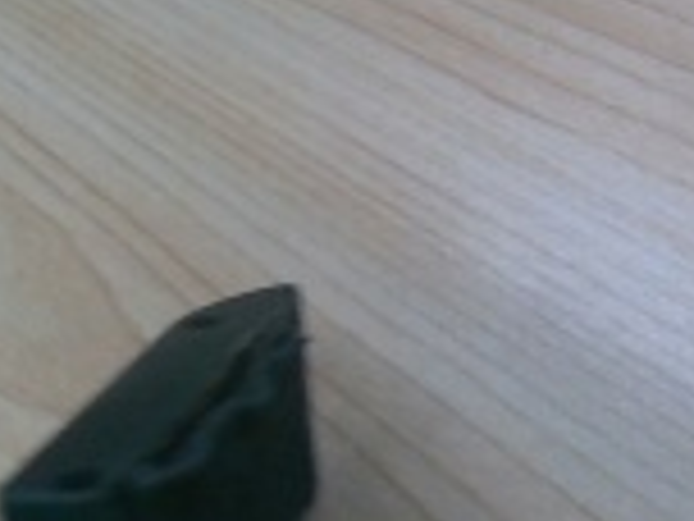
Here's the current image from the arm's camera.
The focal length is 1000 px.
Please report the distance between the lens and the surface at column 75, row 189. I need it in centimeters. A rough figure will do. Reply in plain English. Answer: From the viewpoint of this photo, the surface at column 75, row 189 is 13 cm away.
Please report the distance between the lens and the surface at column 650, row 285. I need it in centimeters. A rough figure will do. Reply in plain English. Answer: From the viewpoint of this photo, the surface at column 650, row 285 is 11 cm away.
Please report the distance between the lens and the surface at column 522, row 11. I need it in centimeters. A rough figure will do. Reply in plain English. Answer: From the viewpoint of this photo, the surface at column 522, row 11 is 13 cm away.
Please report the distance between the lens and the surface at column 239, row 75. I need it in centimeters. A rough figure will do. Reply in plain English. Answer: From the viewpoint of this photo, the surface at column 239, row 75 is 13 cm away.
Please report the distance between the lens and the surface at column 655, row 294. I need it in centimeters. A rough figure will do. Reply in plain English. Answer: From the viewpoint of this photo, the surface at column 655, row 294 is 11 cm away.
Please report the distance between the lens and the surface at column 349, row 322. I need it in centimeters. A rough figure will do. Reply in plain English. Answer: From the viewpoint of this photo, the surface at column 349, row 322 is 11 cm away.
